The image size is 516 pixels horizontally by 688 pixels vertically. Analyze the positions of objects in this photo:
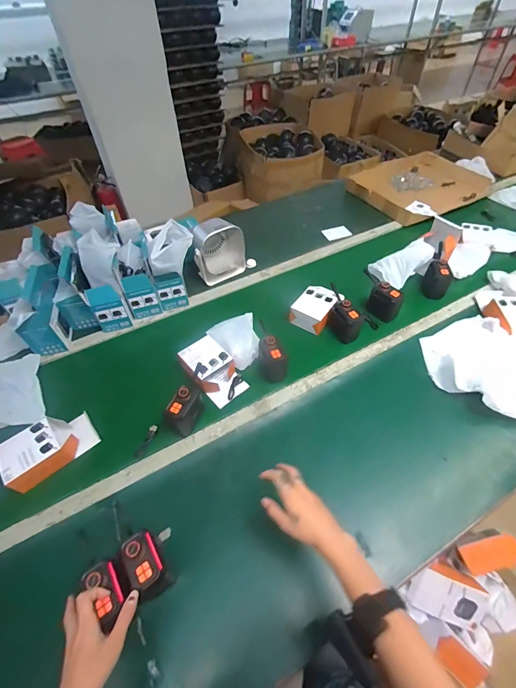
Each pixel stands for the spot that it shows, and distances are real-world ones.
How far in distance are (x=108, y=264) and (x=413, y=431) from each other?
880 millimetres

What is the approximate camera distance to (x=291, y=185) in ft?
7.302

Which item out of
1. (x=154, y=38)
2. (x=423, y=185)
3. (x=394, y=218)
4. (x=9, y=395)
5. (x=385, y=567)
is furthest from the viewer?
(x=154, y=38)

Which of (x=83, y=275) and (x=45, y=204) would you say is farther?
(x=45, y=204)

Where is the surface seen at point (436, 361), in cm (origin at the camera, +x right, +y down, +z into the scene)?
(48.5, 4.8, 86.0)

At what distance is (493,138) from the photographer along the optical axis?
1548mm

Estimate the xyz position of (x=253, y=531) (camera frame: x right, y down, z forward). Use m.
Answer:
(-0.010, 0.369, 0.621)

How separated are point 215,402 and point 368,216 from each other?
1.060 meters

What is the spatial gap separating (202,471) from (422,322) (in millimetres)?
757

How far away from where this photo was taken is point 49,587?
61.9 cm

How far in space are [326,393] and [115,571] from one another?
0.546 meters

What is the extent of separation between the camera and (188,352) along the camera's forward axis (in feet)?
2.690

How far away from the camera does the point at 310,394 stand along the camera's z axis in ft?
2.599

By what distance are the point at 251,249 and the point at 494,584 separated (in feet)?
4.118

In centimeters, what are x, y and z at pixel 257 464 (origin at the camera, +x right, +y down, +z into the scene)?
(-0.2, 25.9, 68.3)

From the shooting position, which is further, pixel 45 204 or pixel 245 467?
pixel 45 204

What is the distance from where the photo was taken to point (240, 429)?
733 millimetres

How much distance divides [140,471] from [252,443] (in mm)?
255

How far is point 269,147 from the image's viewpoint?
237.2 cm

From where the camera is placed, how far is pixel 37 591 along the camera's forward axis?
2.027 ft

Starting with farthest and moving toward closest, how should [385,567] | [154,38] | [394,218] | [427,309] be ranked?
[154,38] > [394,218] > [427,309] > [385,567]

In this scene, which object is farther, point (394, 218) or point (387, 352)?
point (394, 218)

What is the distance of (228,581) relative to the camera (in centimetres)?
57.8
